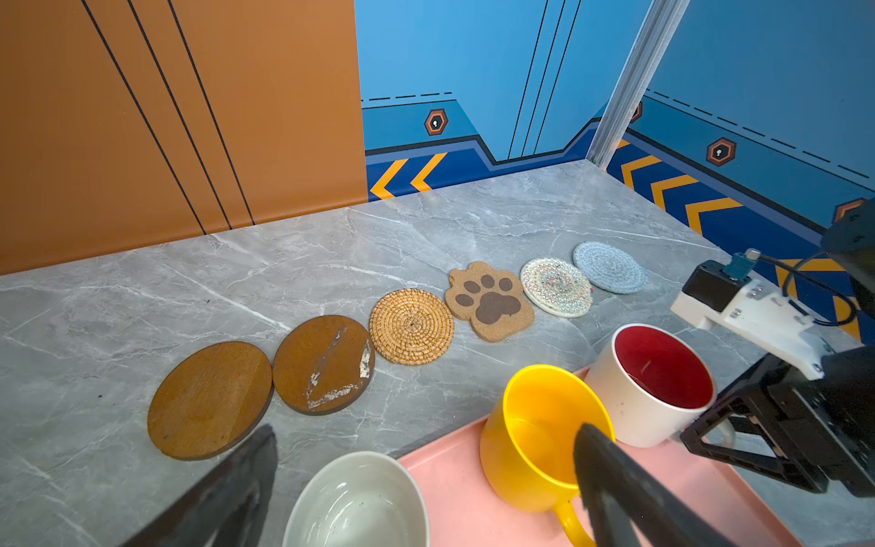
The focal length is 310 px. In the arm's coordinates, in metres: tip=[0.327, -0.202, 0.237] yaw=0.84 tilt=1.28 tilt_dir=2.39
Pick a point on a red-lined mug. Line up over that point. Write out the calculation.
Red-lined mug: pixel (645, 374)
Going straight down, the gripper lands: below the image
Gap right in the image: about 0.251 m
Gap up in the image: about 0.127 m
Image right, in the arm's axes = (cos(yaw), sin(yaw)) = (cos(0.84), sin(0.84)) = (0.667, 0.745)
Image up, in the arm's axes = (-sin(yaw), cos(yaw)) = (-0.745, 0.667)
Move = gap right * image right + gap up * image up = 0.251 * (0.667, 0.745) + 0.127 * (-0.745, 0.667) = (0.073, 0.272) m
New position = tip + move = (0.327, -0.202) + (0.073, 0.272) = (0.400, 0.070) m
Distance to move = sqrt(0.073^2 + 0.272^2) = 0.282 m
Lined up before the move (within 0.02 m)? 0.282 >= 0.02, so no
